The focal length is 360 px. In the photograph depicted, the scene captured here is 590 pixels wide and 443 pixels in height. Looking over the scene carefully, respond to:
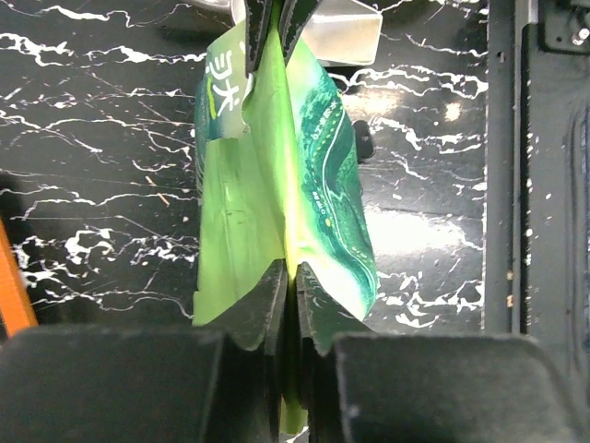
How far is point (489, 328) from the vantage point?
0.34 metres

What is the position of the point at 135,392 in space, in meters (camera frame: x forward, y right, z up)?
(0.032, -0.014, -0.015)

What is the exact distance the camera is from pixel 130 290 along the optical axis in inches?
12.74

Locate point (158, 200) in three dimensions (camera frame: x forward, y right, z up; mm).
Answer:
(334, -129, 22)

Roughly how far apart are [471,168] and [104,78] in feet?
1.21

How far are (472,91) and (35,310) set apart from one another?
468 millimetres

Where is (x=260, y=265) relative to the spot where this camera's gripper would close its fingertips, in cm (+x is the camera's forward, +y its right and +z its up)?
(1.2, -1.4, 0.1)

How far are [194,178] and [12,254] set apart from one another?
16.6 cm

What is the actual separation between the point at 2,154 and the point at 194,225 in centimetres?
19.0

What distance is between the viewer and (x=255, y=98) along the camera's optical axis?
150mm

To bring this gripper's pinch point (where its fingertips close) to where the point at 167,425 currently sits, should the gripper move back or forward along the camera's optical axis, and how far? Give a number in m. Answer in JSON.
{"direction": "back", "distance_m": 0.115}

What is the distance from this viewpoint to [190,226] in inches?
13.12

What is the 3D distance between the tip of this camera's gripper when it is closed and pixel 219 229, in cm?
5.0

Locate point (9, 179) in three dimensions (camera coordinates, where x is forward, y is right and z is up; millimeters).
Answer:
(328, -264, 42)

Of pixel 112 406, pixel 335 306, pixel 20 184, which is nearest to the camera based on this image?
pixel 112 406

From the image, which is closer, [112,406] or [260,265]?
[112,406]

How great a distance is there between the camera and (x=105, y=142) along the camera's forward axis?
1.105ft

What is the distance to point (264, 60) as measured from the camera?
14.3 centimetres

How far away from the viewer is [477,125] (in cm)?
36.3

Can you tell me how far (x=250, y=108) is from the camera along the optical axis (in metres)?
0.16

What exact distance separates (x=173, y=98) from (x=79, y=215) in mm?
141

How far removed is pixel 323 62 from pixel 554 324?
0.34m

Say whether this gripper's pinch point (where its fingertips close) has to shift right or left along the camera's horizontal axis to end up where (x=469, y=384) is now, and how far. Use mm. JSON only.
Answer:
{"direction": "right", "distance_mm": 17}

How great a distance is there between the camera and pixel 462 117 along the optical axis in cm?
36.3

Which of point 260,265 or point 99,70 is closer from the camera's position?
point 260,265

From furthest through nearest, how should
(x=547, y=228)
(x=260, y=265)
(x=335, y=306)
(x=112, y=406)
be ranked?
1. (x=547, y=228)
2. (x=260, y=265)
3. (x=335, y=306)
4. (x=112, y=406)

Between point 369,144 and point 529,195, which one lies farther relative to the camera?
point 529,195
